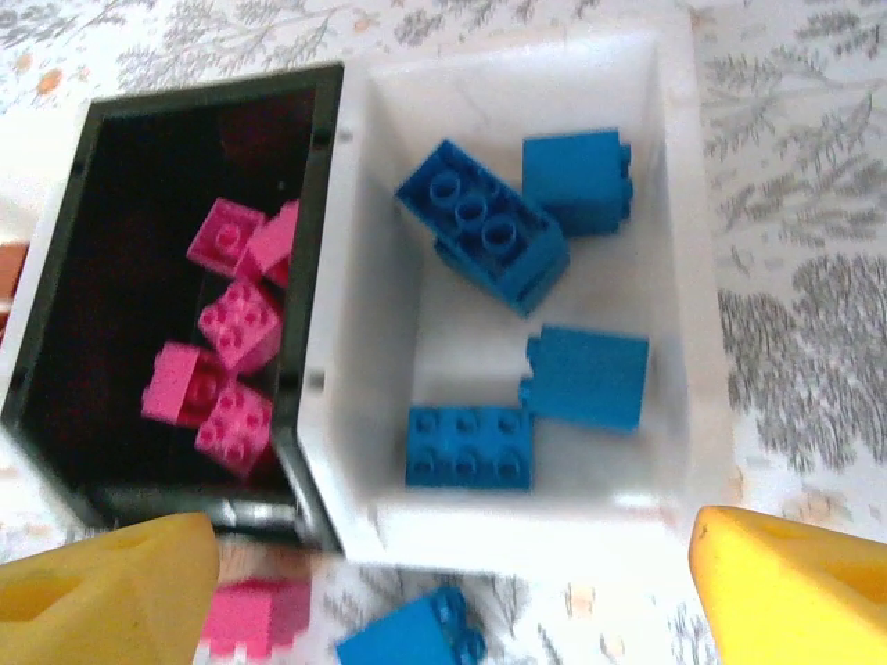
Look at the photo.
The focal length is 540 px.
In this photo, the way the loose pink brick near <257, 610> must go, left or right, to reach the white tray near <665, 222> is right.
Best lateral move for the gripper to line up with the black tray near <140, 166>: left.
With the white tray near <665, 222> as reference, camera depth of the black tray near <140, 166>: farther.
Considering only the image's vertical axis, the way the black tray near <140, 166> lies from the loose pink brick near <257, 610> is up.
